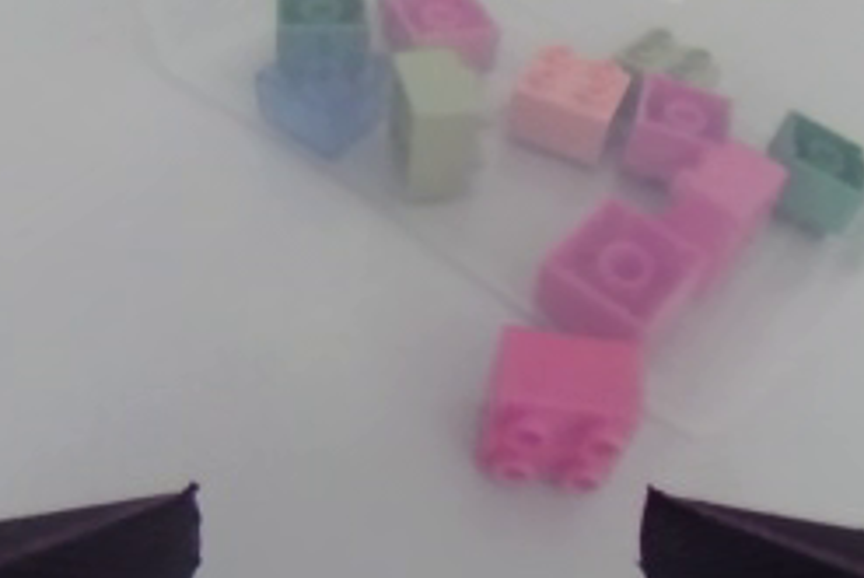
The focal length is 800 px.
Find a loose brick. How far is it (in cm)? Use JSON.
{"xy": [561, 401], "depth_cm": 16.1}
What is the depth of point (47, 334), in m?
0.195
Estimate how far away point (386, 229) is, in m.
0.228
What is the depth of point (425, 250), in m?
0.225
